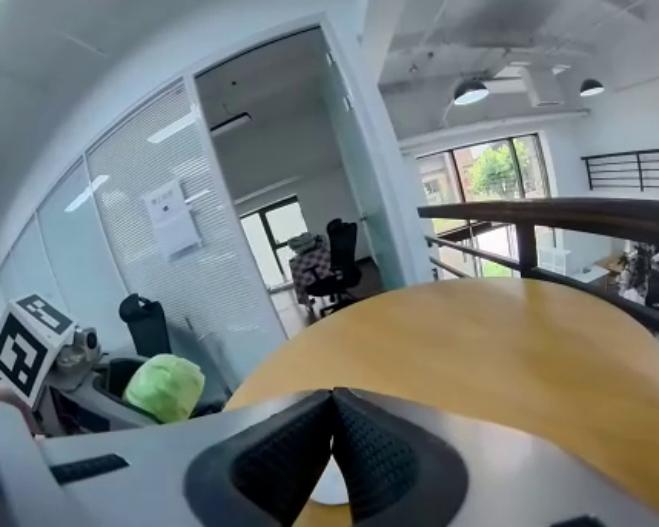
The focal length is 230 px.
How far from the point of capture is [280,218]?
15.163ft

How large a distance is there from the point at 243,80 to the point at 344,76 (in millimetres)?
2585

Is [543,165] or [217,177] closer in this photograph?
[217,177]

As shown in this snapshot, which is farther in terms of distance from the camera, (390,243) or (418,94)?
(418,94)

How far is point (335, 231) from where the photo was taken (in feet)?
8.638

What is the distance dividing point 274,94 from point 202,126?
260.3 centimetres

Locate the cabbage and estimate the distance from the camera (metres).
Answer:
(166, 387), 0.169 metres

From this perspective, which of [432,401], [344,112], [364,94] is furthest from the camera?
[344,112]

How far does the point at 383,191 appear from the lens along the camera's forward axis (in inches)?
52.24

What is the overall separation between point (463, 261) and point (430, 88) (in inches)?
138.76

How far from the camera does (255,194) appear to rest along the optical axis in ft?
13.343

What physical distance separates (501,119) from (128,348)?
688.3cm

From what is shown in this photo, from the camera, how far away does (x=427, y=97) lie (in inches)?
145.31

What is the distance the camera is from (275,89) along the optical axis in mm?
3082

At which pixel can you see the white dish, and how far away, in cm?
(326, 486), 25.5 cm

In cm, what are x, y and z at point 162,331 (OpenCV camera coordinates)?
(-107.8, 42.5, 126.9)

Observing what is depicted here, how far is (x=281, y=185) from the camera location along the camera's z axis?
420.0 cm

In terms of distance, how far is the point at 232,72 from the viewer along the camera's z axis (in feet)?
8.496

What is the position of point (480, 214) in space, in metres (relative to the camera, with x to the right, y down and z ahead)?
(0.645, -0.216, 0.874)
